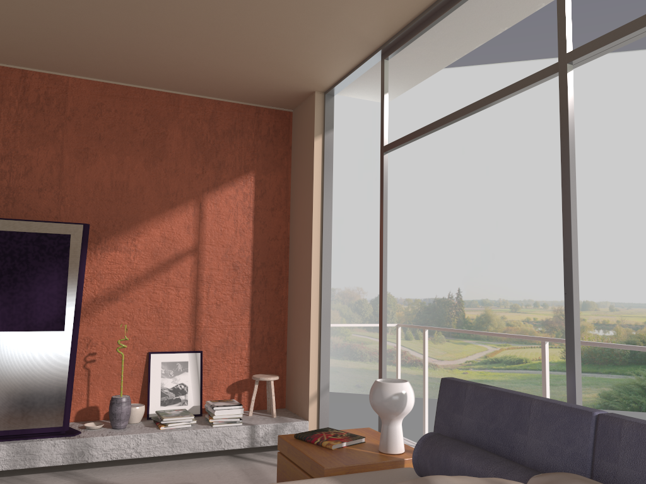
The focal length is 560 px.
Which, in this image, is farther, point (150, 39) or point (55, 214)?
point (55, 214)

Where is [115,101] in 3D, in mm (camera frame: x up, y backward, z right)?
(1224, -4880, -1813)

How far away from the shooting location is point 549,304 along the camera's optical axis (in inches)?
788

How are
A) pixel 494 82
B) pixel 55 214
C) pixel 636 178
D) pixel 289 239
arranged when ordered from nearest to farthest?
pixel 55 214
pixel 289 239
pixel 636 178
pixel 494 82

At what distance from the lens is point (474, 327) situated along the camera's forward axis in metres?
20.6

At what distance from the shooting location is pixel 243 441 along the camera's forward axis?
4.49m

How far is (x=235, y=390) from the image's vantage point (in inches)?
200

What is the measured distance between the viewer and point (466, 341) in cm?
2065

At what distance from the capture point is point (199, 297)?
5.03 metres

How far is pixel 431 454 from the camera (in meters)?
2.21

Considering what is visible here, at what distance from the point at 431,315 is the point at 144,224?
17420 millimetres

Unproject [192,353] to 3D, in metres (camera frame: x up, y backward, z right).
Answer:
(-0.99, -4.94, -1.15)

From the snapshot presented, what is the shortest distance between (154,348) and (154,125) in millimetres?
1971

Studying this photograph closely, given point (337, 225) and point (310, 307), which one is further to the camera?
point (337, 225)

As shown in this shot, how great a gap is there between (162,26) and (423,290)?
1840 centimetres

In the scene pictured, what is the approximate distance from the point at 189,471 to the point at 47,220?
230cm

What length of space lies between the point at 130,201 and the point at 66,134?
0.76m

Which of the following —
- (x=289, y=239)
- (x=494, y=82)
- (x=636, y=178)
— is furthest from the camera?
(x=494, y=82)

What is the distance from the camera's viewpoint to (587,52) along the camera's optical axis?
2407mm

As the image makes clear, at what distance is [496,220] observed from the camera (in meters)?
20.8

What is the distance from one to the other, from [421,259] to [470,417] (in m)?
19.4

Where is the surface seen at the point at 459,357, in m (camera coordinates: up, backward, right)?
(-4.25, -20.67, 5.05)

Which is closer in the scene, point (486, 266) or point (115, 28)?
point (115, 28)
